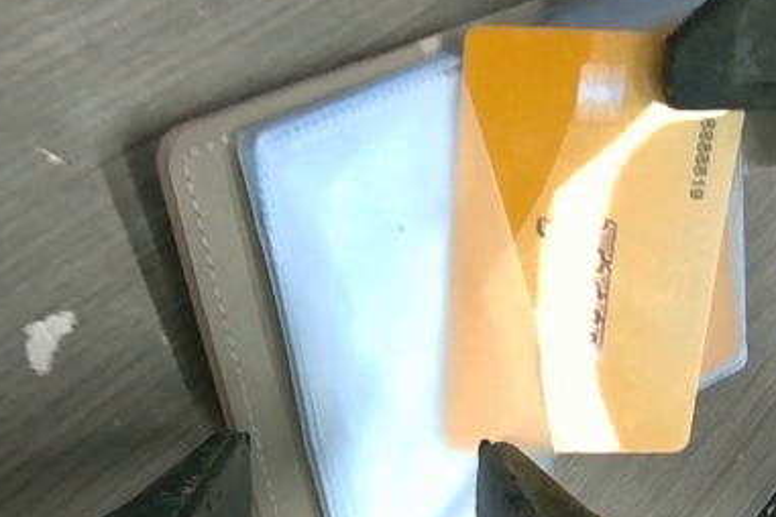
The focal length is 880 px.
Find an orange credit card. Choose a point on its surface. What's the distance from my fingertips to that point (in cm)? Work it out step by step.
Where the fingertips would meet: pixel (360, 455), depth ≈ 14.9 cm
Orange credit card: pixel (593, 253), depth ≈ 17.0 cm
Ahead = object depth − fingertip depth = 17.0 − 14.9 = 2.1 cm
Right of the fingertips ≈ 4.5 cm
Down from the fingertips ≈ -3.6 cm
Total distance = √(ahead² + right² + down²) = √(2.1² + 4.5² + (-3.6)²) = 6.1 cm
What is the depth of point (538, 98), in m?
0.162
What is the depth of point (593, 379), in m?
0.179
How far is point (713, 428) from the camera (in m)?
0.271
